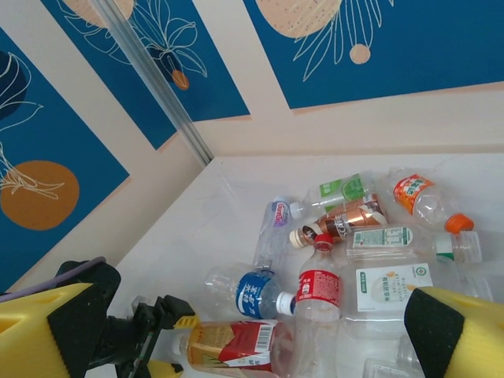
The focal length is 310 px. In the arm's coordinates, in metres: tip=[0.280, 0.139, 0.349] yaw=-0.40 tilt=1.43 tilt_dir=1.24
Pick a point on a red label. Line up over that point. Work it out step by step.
Red label: pixel (317, 283)
Going straight down, the gripper lands: below the picture
Error right in the picture ≈ -0.035 m
Error up in the picture ≈ 0.206 m
Picture right, in the arm's axes = (cos(yaw), sin(yaw)) = (cos(-0.40), sin(-0.40)) = (0.921, -0.389)
Picture up, in the arm's axes = (-sin(yaw), cos(yaw)) = (0.389, 0.921)
Move = error right × picture right + error up × picture up = -0.035 × (0.921, -0.389) + 0.206 × (0.389, 0.921) = (0.048, 0.203) m
Goal = tip + move = (0.280, 0.139) + (0.048, 0.203) = (0.328, 0.342) m
Distance to move = √(0.048² + 0.203²) = 0.209 m
Lined up before moving (within 0.02 m)? 0.209 ≥ 0.02, so no
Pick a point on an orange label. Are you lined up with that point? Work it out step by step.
Orange label: pixel (408, 188)
Going straight down, the gripper lands: below the picture
Error right in the picture ≈ 0.131 m
Error up in the picture ≈ 0.328 m
Picture right, in the arm's axes = (cos(yaw), sin(yaw)) = (cos(-0.40), sin(-0.40)) = (0.921, -0.389)
Picture up, in the arm's axes = (-sin(yaw), cos(yaw)) = (0.389, 0.921)
Move = error right × picture right + error up × picture up = 0.131 × (0.921, -0.389) + 0.328 × (0.389, 0.921) = (0.248, 0.251) m
Goal = tip + move = (0.280, 0.139) + (0.248, 0.251) = (0.528, 0.390) m
Distance to move = √(0.248² + 0.251²) = 0.353 m
Lined up (within 0.02 m)? 0.353 ≥ 0.02, so no
